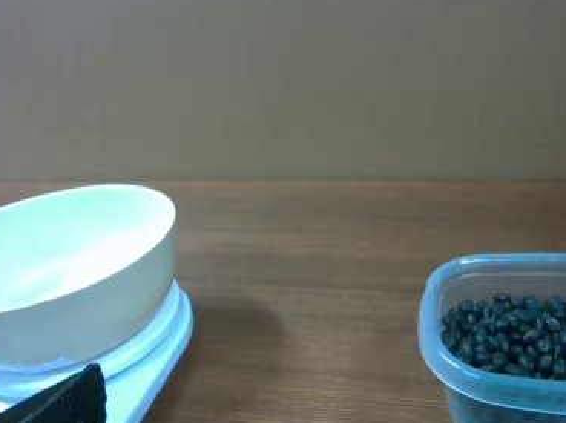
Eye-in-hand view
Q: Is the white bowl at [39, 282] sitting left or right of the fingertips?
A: left
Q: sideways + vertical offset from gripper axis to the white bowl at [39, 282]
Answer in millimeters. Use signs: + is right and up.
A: [-241, -134]
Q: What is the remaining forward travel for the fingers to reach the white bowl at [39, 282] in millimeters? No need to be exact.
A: 255
